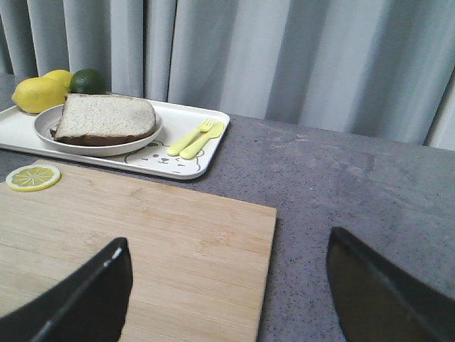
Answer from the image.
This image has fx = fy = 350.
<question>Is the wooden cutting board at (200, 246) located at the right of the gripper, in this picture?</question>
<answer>nope</answer>
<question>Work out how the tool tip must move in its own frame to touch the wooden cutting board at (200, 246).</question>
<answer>left by 30 mm, down by 134 mm, forward by 207 mm</answer>
